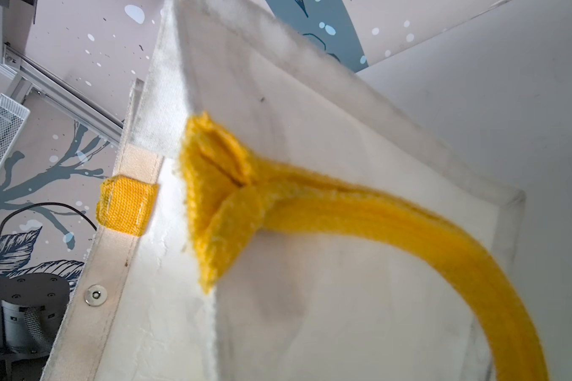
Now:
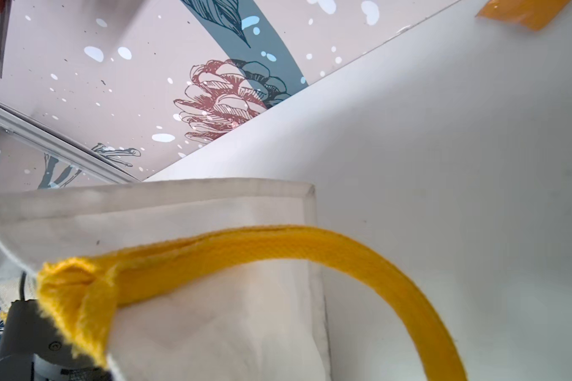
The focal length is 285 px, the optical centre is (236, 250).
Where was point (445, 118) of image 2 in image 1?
[561, 106]
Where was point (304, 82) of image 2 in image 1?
[364, 62]
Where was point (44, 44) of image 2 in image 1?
[84, 0]
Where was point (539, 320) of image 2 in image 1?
out of view
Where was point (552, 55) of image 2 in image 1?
out of view
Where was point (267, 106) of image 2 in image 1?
hidden
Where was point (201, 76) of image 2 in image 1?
hidden
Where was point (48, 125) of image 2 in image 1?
[81, 91]
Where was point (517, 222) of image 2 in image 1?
out of view
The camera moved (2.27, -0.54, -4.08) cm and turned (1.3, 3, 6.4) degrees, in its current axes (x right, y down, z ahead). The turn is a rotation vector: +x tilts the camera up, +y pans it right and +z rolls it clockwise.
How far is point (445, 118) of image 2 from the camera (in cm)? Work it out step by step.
Match in image 1: (561, 106)
Lens distortion: small, but non-square pixels can throw off triangulation
Depth by eye ≈ 27.0 cm
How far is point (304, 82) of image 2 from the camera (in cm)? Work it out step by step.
Match in image 1: (364, 62)
Lens distortion: small, but non-square pixels can throw off triangulation
Depth by eye ≈ 47.5 cm
